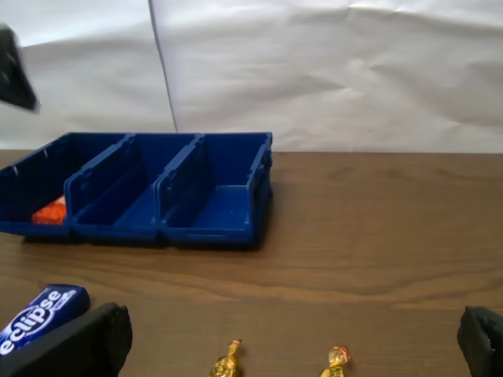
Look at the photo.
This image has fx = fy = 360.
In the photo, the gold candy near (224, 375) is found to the left of the gripper.
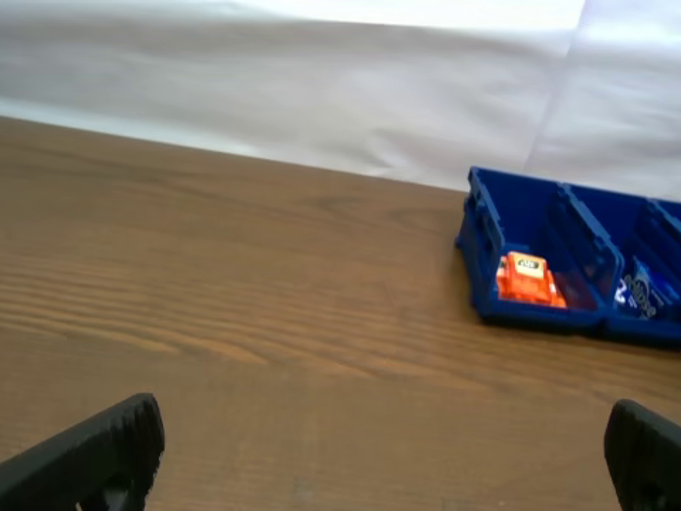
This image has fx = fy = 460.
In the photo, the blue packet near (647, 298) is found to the right of the gripper.
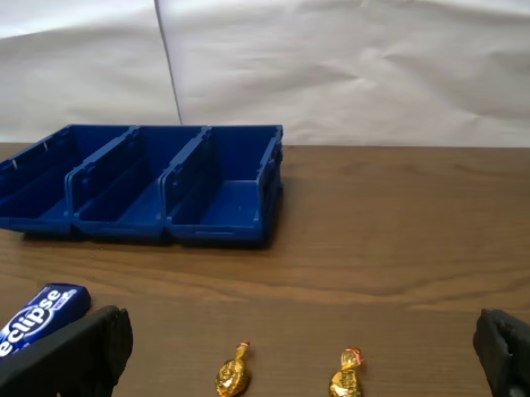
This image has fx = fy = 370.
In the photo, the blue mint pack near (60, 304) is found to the left of the gripper.
